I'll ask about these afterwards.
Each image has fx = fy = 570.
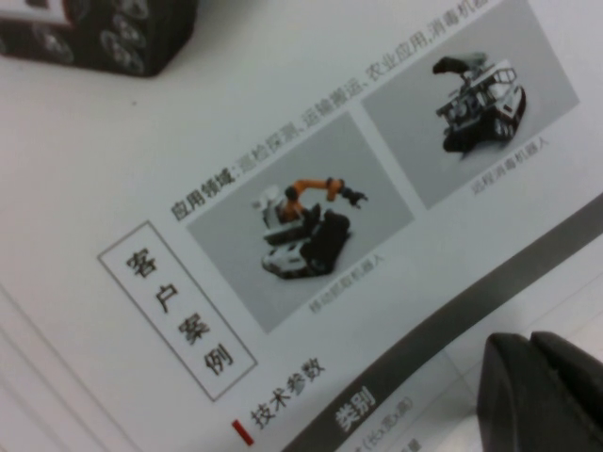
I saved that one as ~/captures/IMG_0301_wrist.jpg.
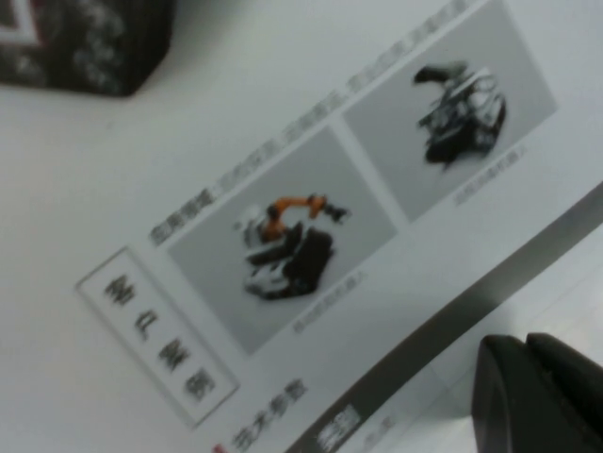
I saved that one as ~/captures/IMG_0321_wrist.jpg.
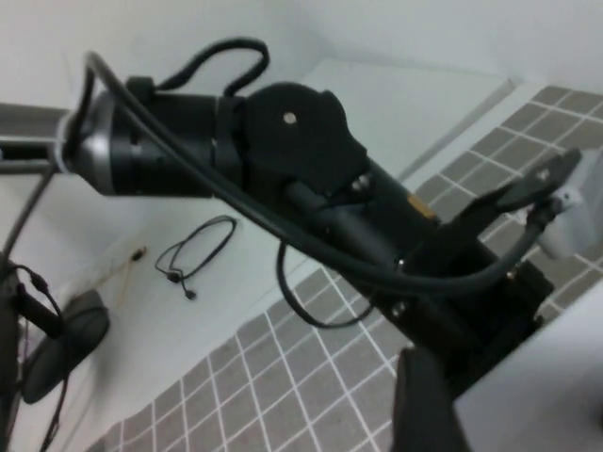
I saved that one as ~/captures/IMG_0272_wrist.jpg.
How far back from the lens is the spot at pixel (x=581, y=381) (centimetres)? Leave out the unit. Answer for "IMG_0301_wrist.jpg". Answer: 9.0
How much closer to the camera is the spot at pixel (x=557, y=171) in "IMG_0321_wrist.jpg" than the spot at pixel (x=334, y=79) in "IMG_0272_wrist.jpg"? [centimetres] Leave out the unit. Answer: 94.3
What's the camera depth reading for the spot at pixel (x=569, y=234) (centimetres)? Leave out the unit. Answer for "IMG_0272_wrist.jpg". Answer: 24.8
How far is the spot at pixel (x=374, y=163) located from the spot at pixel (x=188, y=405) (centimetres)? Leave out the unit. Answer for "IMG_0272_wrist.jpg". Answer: 39.2
